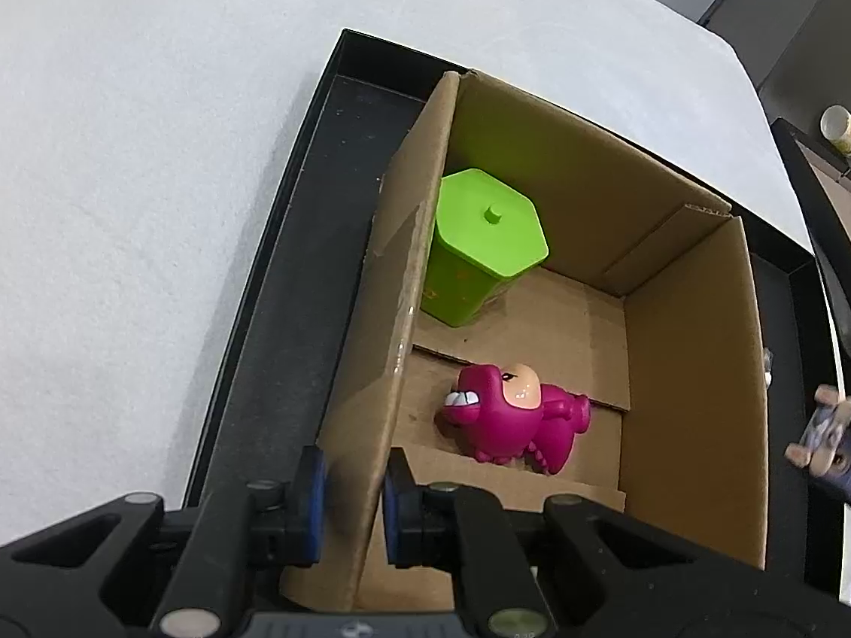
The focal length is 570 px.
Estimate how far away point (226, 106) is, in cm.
27.0
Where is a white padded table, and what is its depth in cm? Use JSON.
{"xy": [22, 164], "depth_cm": 22.7}
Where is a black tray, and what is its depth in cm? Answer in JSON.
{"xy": [278, 292], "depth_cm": 23.3}
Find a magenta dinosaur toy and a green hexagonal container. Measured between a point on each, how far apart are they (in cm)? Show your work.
Magenta dinosaur toy: pixel (512, 420), depth ≈ 20.2 cm
Green hexagonal container: pixel (481, 247), depth ≈ 20.1 cm
Difference across the image ≈ 6.5 cm
Depth difference = 20.2 - 20.1 = 0.1 cm
Distance = √(difference across the image² + depth difference²) = √(6.5² + 0.1²) = 6.5 cm
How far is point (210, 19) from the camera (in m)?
0.300
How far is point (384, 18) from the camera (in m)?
0.341
